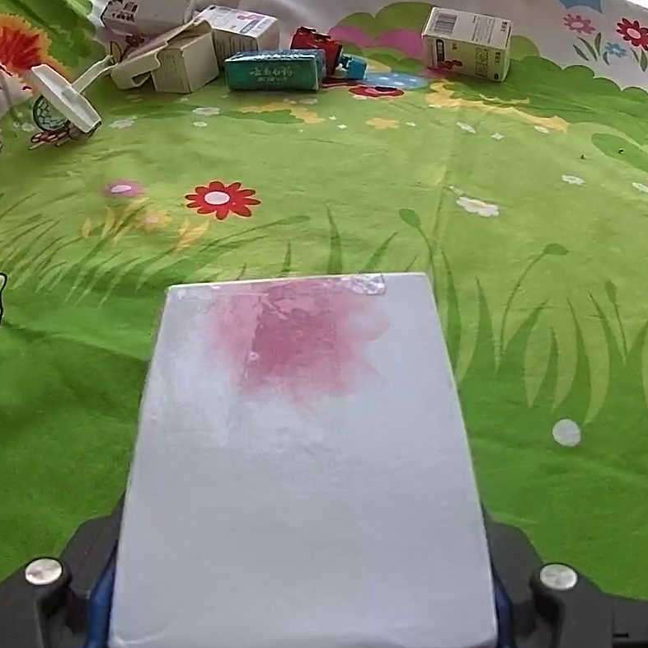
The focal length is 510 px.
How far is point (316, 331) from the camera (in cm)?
11.1
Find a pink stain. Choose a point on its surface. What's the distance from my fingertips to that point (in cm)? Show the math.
Where the fingertips would meet: pixel (308, 480), depth ~ 12.9 cm
Pink stain: pixel (293, 339), depth ~ 11.0 cm
Forward = object depth - fingertip depth = 11.0 - 12.9 = -1.9 cm
Right of the fingertips ~ -0.3 cm
Down from the fingertips ~ -3.7 cm
Total distance = sqrt(forward**2 + right**2 + down**2) = sqrt((-1.9)**2 + (-0.3)**2 + (-3.7)**2) = 4.2 cm
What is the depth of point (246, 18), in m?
0.36
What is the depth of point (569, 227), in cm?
21.9
